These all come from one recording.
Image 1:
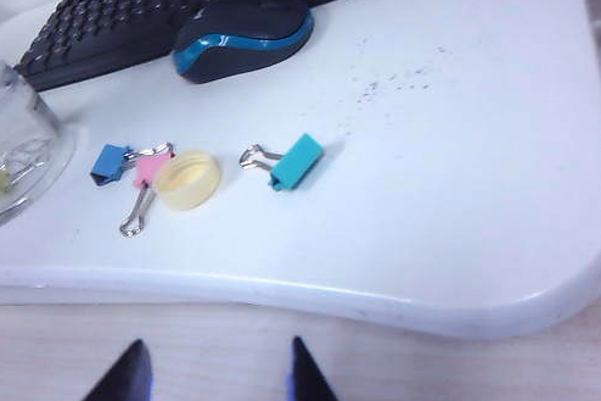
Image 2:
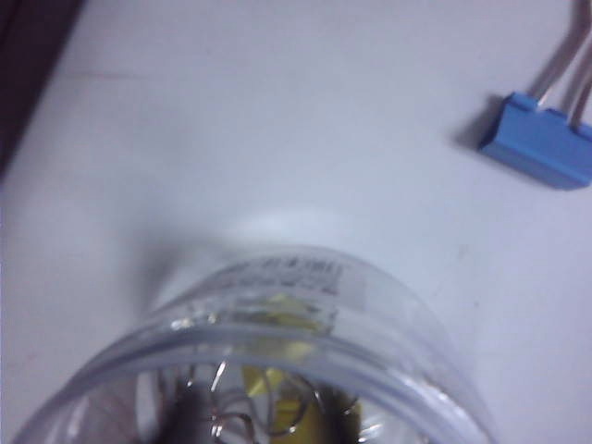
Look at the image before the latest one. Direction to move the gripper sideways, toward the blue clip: left.
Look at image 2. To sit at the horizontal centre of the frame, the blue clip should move left.
